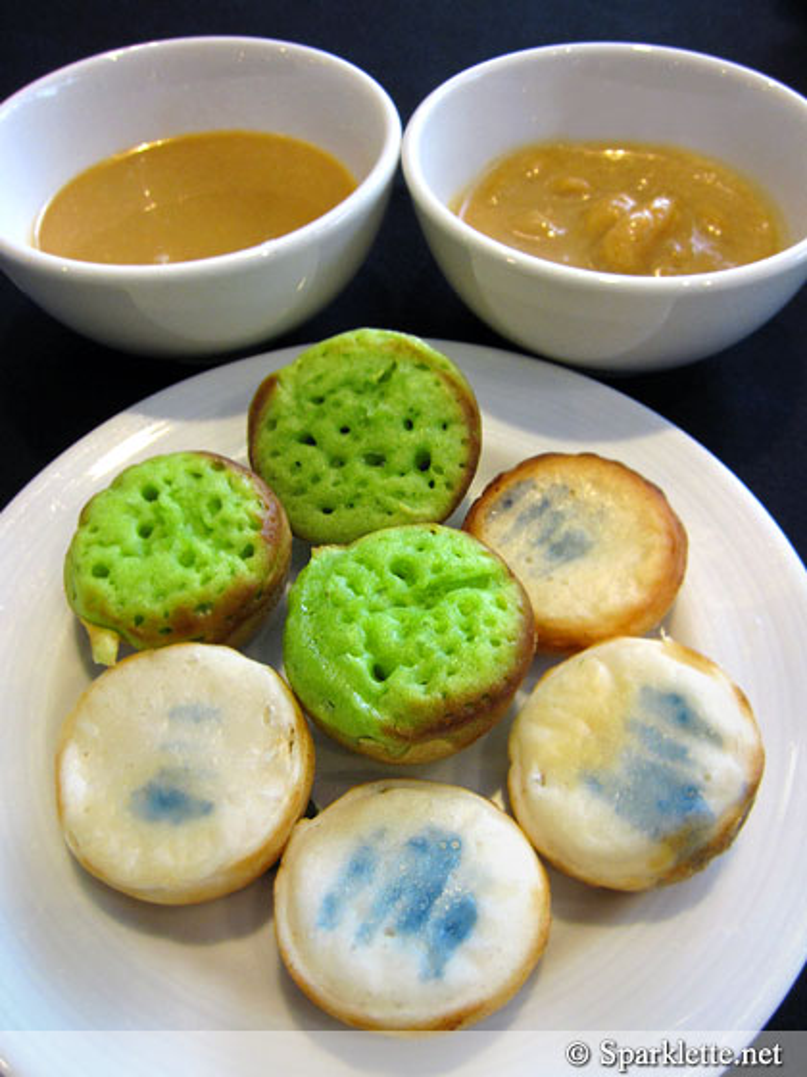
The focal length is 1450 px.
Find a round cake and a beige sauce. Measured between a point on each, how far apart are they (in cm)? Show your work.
Round cake: pixel (410, 906), depth ~ 31.2 cm
Beige sauce: pixel (621, 208), depth ~ 42.5 cm
Difference in the image plane ~ 18.7 cm
Depth difference = 42.5 - 31.2 = 11.3 cm
Total distance = sqrt(difference in the image plane**2 + depth difference**2) = sqrt(18.7**2 + 11.3**2) = 21.8 cm
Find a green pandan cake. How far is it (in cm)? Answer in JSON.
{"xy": [408, 641], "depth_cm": 33.5}
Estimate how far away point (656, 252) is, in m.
0.41
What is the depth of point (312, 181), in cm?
45.2
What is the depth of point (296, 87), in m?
0.46
